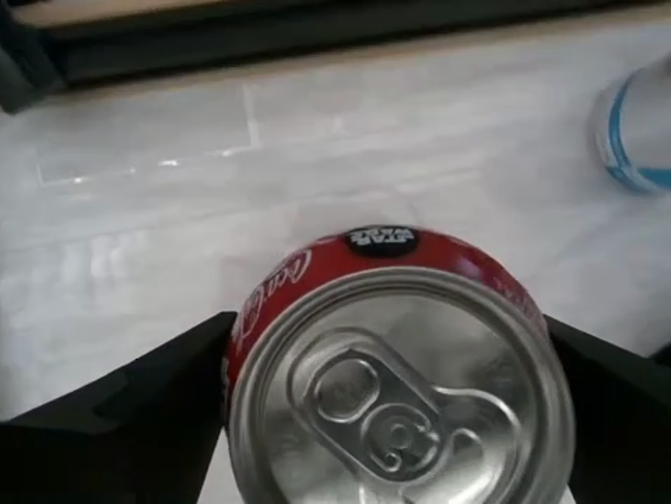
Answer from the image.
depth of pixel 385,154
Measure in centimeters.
18.8 cm.
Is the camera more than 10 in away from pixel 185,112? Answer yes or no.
No.
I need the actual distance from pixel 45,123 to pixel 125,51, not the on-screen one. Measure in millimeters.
47 mm.
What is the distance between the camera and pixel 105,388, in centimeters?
6.7 cm.
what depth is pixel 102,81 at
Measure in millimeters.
183 mm.
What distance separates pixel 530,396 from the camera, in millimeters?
73 mm.
